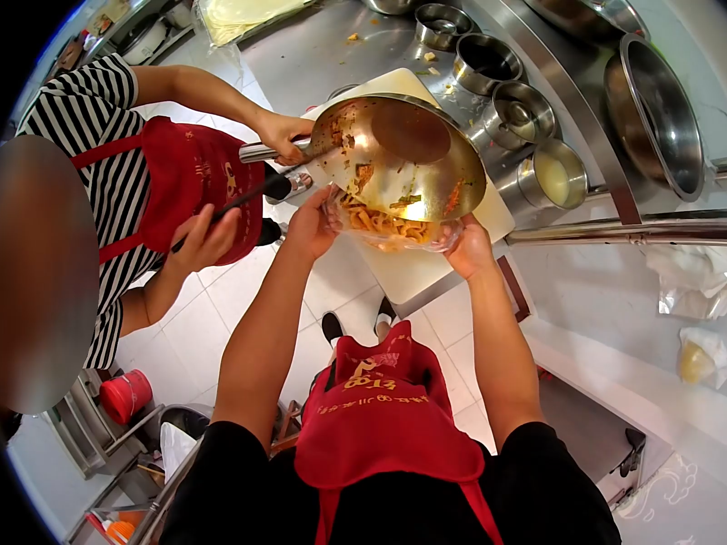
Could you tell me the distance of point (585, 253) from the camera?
69.9 centimetres

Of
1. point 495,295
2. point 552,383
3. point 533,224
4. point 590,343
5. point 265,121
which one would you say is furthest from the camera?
point 552,383

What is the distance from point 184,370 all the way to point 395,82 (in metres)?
1.966

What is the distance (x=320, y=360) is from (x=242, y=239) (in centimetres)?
85.9

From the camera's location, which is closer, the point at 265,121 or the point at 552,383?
the point at 265,121

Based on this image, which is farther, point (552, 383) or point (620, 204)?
point (552, 383)

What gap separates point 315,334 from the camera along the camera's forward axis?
1429 mm

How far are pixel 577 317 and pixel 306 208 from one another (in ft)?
3.415

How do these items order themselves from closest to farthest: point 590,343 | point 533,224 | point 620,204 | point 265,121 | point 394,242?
1. point 620,204
2. point 265,121
3. point 394,242
4. point 533,224
5. point 590,343

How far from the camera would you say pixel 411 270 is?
1.978 ft

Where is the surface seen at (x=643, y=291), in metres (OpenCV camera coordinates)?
(0.762, 0.040, 0.474)

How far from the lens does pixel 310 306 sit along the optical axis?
1432 mm

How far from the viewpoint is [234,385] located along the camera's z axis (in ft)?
1.021

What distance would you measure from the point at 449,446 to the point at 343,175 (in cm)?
42.2

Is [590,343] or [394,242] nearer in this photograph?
[394,242]

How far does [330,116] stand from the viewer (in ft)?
1.079

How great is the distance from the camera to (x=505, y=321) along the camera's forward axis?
1.234 feet

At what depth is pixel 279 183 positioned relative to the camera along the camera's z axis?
50.42 inches

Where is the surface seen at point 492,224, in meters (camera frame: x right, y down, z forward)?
(0.293, -0.115, 0.589)

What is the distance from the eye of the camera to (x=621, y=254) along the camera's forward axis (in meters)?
0.524

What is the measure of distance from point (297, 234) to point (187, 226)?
0.174 metres

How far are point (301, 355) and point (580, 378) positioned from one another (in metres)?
1.341

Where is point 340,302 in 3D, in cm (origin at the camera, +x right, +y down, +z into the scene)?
(-11.9, 15.1, 139.6)
